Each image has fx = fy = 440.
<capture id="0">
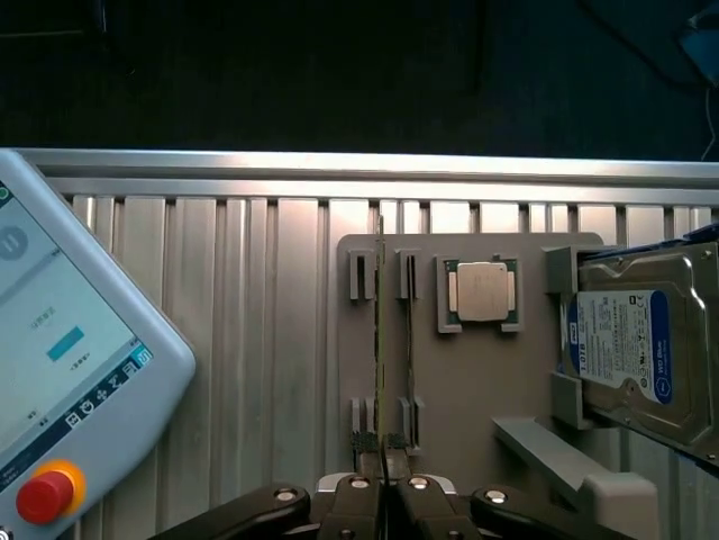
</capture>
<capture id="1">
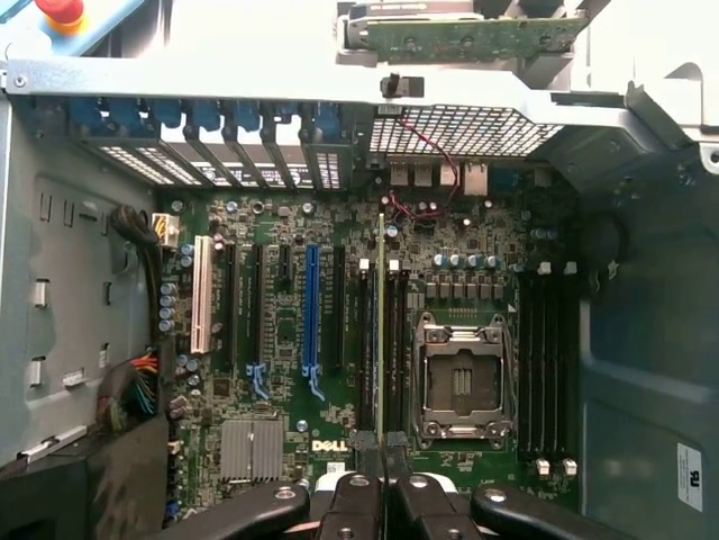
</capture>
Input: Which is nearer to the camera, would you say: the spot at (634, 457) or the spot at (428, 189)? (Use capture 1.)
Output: spot at (634, 457)
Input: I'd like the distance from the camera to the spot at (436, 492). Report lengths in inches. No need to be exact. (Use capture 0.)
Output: 4
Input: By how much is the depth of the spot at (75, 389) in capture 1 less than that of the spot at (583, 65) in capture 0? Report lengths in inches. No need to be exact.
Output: 40
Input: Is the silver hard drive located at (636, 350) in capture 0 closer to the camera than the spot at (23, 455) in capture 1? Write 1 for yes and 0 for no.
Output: 0
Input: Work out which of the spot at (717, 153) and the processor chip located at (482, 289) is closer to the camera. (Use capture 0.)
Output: processor chip located at (482, 289)
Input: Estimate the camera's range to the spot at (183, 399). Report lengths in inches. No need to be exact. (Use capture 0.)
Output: 13
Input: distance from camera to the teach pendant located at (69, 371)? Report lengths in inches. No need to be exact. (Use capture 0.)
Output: 12
